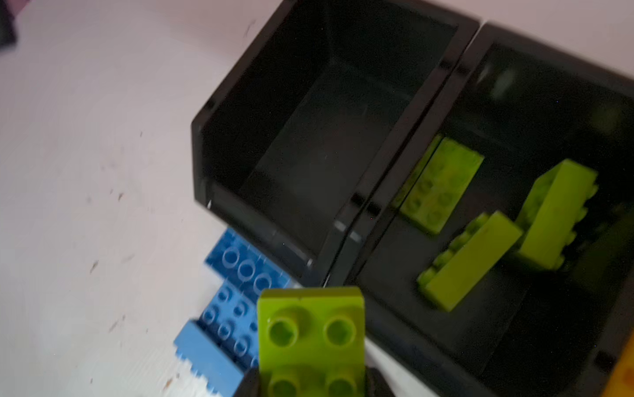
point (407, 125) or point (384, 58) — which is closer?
point (407, 125)

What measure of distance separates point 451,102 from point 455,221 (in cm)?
8.8

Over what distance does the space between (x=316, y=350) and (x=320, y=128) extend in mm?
204

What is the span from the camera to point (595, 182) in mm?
195

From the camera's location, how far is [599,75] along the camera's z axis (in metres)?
0.16

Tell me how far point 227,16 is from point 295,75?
0.469 feet

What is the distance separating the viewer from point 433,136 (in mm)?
163

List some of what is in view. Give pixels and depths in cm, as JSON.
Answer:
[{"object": "green brick", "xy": [312, 338], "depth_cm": 8.3}]

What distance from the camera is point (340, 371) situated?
0.268 ft

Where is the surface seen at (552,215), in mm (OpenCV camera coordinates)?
(142, 10, 182)

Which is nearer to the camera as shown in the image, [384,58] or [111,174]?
[384,58]

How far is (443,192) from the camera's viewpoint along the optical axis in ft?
0.71

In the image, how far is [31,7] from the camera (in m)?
0.39

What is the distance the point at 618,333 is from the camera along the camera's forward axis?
12.4cm

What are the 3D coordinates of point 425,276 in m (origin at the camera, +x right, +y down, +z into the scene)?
(0.070, 0.048, 0.192)

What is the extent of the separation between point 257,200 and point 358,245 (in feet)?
0.41

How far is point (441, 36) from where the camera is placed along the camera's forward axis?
7.56 inches

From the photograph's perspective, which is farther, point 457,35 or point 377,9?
point 377,9
